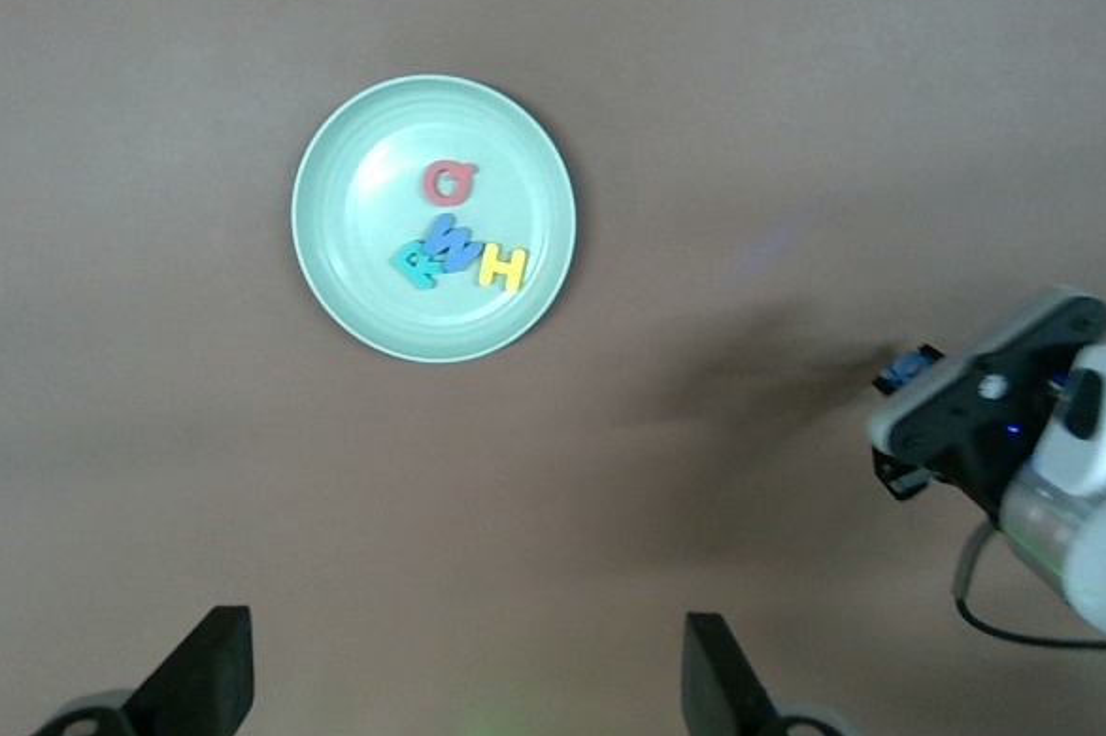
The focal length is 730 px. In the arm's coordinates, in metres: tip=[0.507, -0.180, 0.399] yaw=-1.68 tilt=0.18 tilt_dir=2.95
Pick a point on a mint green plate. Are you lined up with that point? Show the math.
Mint green plate: at (350, 289)
Where the gripper would land: (508, 318)
Offset right in the image ≈ -0.117 m
Offset up in the image ≈ 0.022 m
Image right, in the arm's axes = (cos(yaw), sin(yaw)) = (cos(-1.68), sin(-1.68)) = (-0.109, -0.994)
Image up, in the arm's axes = (-sin(yaw), cos(yaw)) = (0.994, -0.109)
Move = offset right × image right + offset up × image up = -0.117 × (-0.109, -0.994) + 0.022 × (0.994, -0.109) = (0.035, 0.114) m
Goal = tip + move = (0.507, -0.180) + (0.035, 0.114) = (0.542, -0.066) m
Distance to move = √(0.035² + 0.114²) = 0.119 m
Lined up (within 0.02 m)? 0.119 ≥ 0.02, so no
